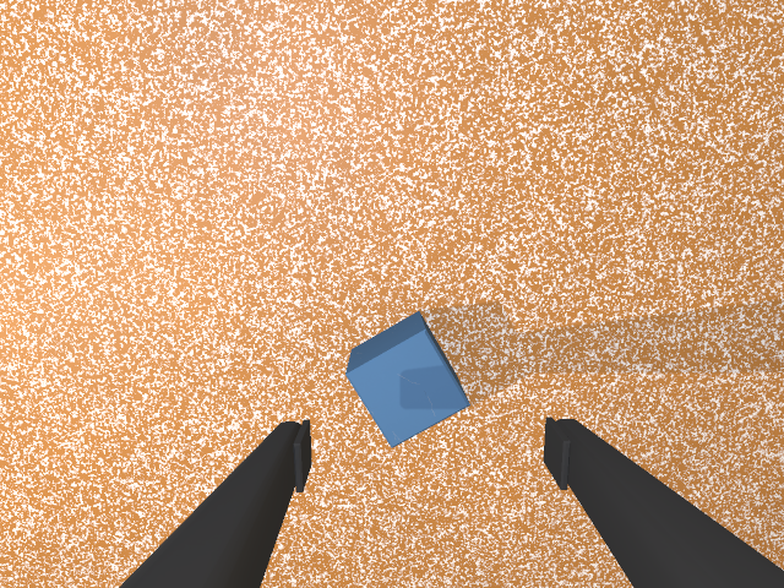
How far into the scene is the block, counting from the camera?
About 16.8cm.

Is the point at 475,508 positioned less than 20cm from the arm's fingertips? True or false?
true

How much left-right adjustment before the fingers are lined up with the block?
0.5cm to the left, more or less.

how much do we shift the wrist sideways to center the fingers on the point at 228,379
Maybe 8.5cm to the left.

